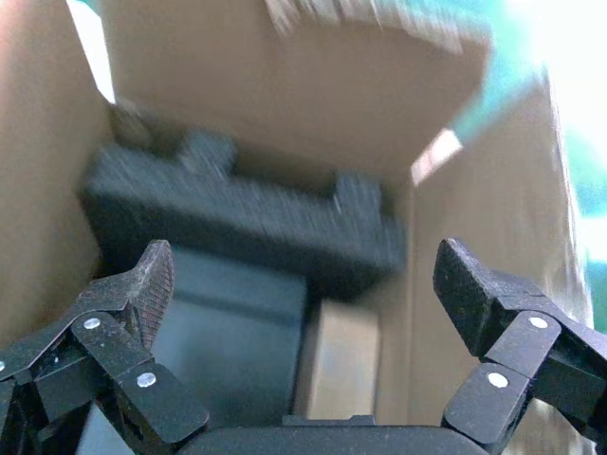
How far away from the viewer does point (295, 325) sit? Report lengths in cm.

~38.1 centimetres.

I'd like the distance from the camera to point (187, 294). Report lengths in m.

~0.370 metres.

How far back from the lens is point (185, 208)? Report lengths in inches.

~12.6 inches.

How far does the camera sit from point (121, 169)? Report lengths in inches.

~12.5 inches.

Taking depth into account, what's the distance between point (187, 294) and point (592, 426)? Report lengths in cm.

~32.2 centimetres.

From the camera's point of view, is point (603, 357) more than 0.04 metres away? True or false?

True.

